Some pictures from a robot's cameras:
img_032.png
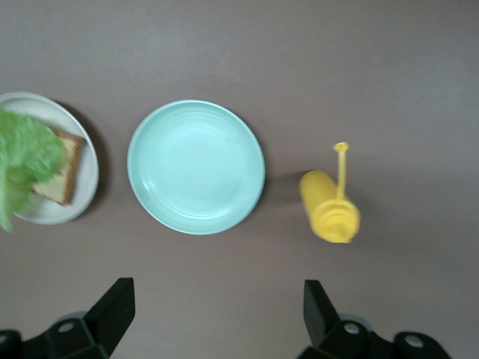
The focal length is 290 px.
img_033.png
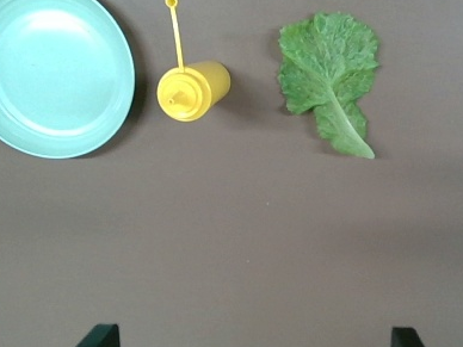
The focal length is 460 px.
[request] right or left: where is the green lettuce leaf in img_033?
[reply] Right
